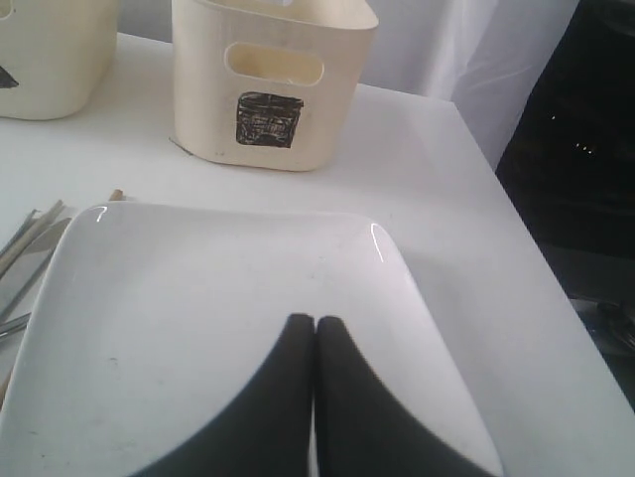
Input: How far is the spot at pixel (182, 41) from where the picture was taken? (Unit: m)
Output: 0.393 metres
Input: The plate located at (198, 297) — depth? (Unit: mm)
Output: 338 millimetres
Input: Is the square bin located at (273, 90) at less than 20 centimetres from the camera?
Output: no
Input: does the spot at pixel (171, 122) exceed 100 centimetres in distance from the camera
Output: no
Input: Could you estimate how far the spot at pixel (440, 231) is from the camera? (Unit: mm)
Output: 475 millimetres
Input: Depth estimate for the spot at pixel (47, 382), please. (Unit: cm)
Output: 26.5 centimetres
